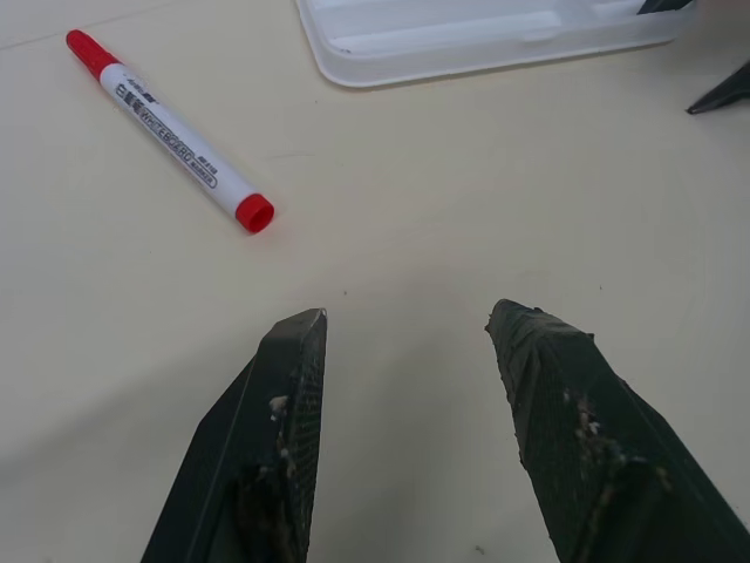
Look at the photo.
Tell me how wide the red marker at pixel (217, 176) is.
Around 0.012 m, I'd say.
